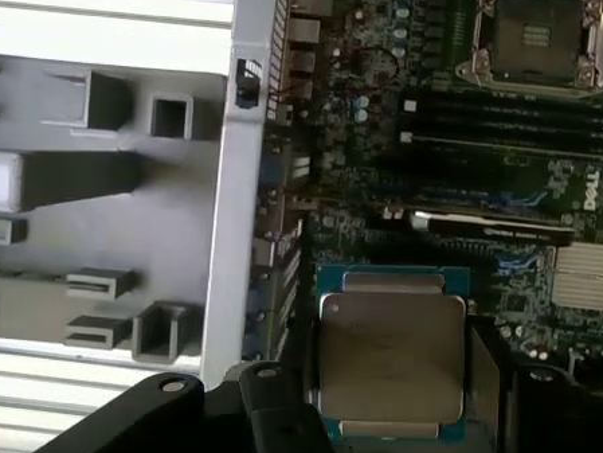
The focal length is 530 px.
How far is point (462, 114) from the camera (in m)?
0.36
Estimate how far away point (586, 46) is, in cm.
35.2
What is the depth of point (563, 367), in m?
0.36
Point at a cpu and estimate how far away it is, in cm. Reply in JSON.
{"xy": [388, 363], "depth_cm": 15.6}
